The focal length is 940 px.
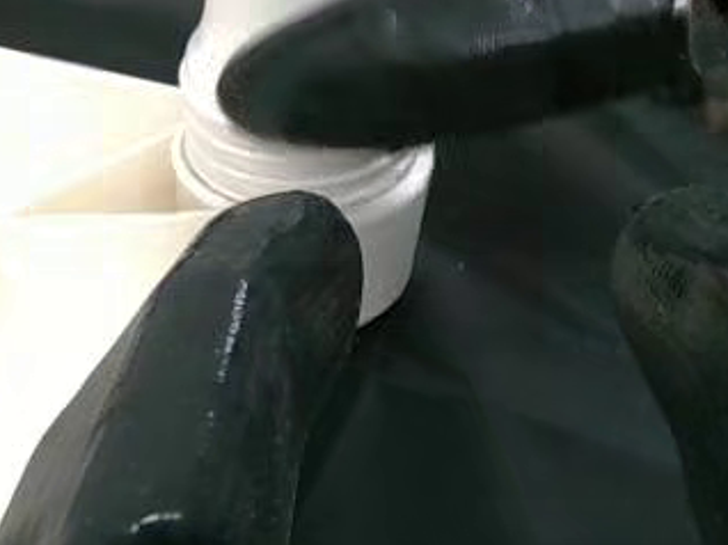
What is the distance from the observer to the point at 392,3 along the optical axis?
5.33 inches

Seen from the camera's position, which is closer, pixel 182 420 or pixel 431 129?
pixel 182 420

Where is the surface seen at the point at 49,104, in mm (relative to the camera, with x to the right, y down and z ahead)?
(-71, -38, 210)

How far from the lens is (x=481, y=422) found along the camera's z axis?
0.184m

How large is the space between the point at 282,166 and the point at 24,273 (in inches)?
2.19

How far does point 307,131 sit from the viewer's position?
151 mm

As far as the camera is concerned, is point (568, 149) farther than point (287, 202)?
Yes

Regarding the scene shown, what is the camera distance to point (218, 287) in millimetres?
75

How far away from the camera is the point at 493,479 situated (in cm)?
17.5

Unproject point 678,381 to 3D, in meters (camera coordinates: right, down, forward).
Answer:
(0.029, 0.010, 0.086)

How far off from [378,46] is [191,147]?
0.059 m

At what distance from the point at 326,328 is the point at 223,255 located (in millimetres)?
16

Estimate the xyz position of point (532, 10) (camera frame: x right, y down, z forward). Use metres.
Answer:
(0.024, -0.038, 0.129)

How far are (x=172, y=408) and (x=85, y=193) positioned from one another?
13.9 centimetres

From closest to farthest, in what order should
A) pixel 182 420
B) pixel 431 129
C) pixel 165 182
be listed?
pixel 182 420 < pixel 431 129 < pixel 165 182

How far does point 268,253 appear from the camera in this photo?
8.3 centimetres

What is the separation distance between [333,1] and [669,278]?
8.1 cm

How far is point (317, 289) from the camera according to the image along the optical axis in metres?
0.089

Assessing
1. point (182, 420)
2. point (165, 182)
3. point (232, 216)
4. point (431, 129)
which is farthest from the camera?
point (165, 182)

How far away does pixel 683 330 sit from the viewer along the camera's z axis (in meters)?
0.082

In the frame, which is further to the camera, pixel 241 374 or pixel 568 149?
pixel 568 149

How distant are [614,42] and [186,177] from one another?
0.304 ft

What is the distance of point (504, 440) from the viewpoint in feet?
0.595
